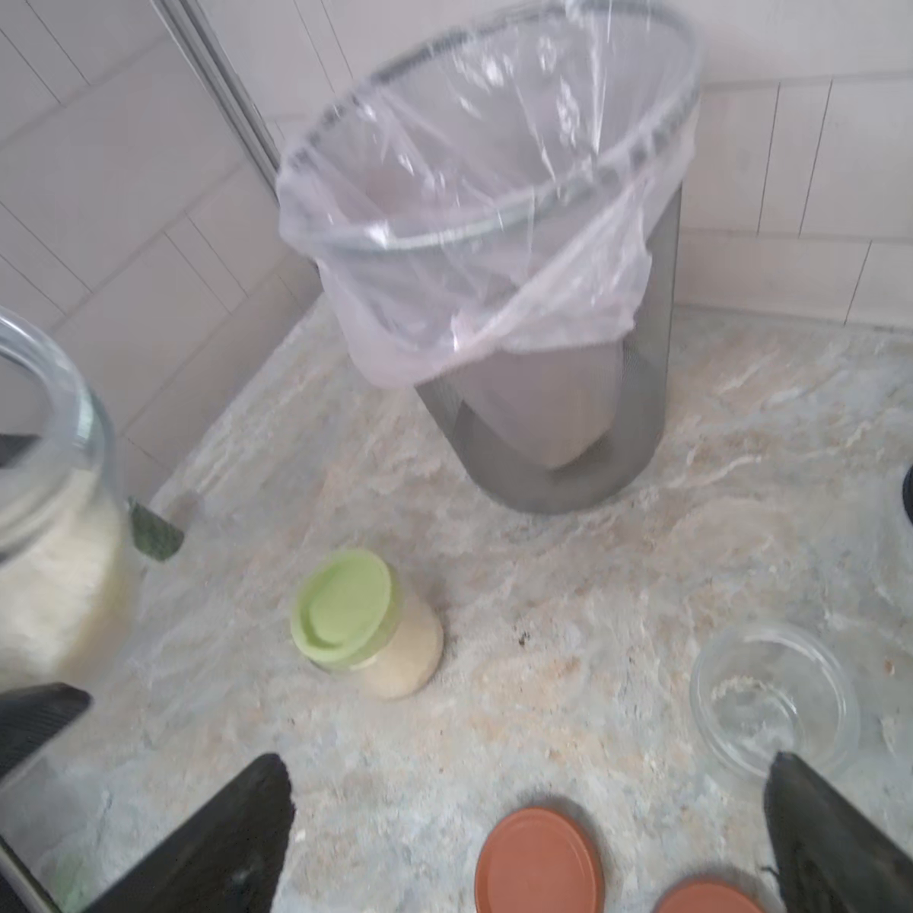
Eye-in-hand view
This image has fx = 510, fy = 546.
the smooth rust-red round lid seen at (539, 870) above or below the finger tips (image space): Below.
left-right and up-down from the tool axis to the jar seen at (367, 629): Go 10 centimetres to the left and 15 centimetres down.
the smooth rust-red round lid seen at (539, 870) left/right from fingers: 1 centimetre to the right.
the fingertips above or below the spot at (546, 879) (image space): Above.
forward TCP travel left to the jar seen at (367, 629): 20 centimetres.
